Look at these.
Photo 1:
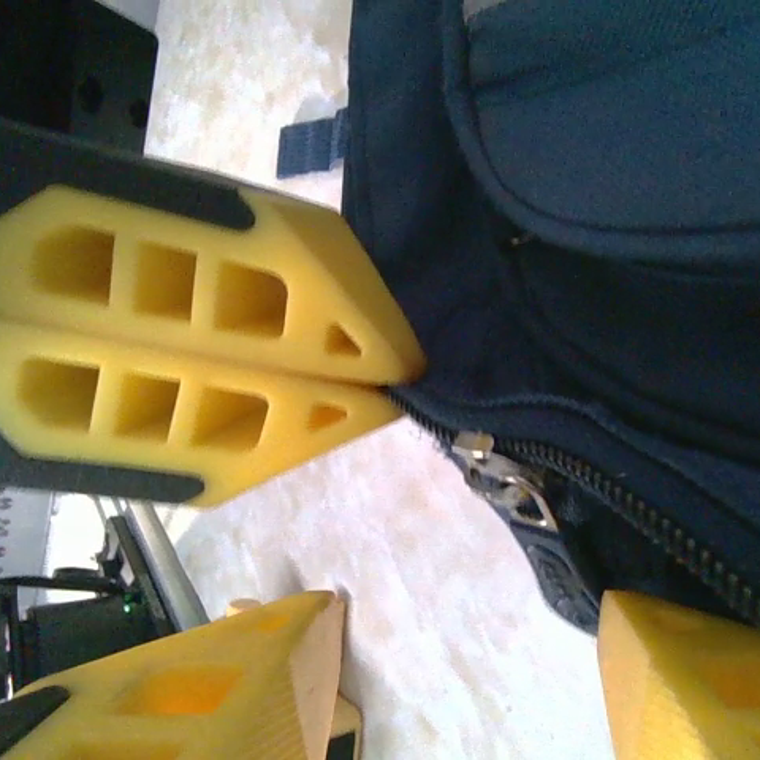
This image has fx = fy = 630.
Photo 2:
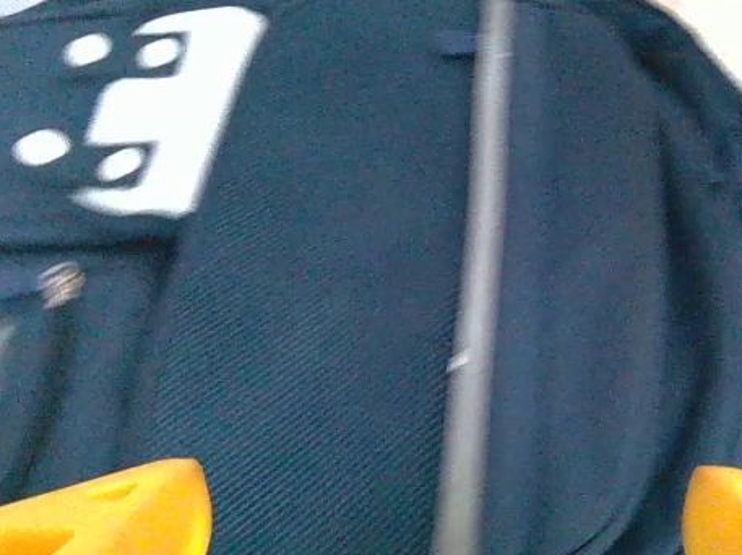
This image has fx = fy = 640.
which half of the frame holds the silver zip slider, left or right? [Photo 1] right
